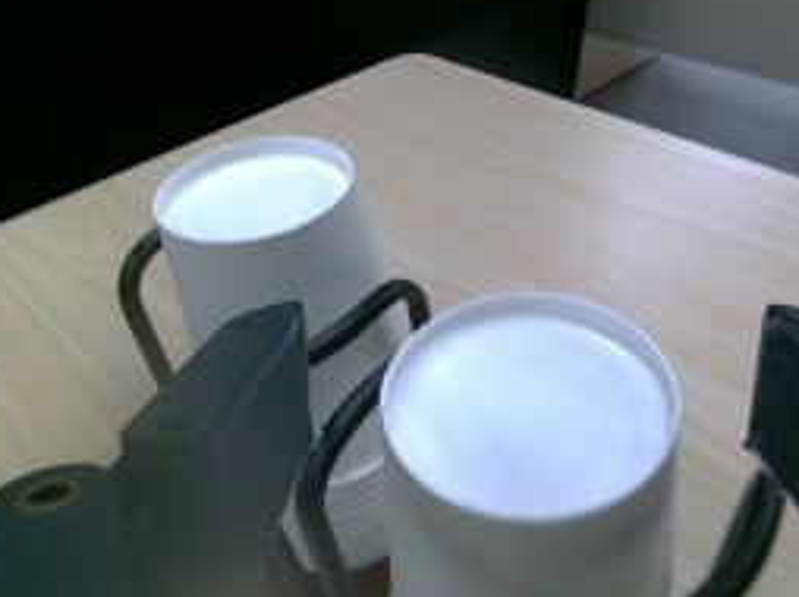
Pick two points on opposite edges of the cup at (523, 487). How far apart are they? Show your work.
Actual span ≈ 5.1 cm
Edges: (388, 487), (671, 487)
Span in the image = 671 - 388 = 283 px
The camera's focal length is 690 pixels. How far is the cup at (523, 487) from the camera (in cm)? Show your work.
Distance = focal length * actual span / span in the image = 690 * 5.1 / 283 = 12.4 cm
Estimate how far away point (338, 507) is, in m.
0.220
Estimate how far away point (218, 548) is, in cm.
6.7
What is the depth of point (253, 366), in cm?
7.8
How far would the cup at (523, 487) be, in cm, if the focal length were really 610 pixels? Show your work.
Distance = focal length * actual span / span in the image = 610 * 5.1 / 283 = 11.0 cm
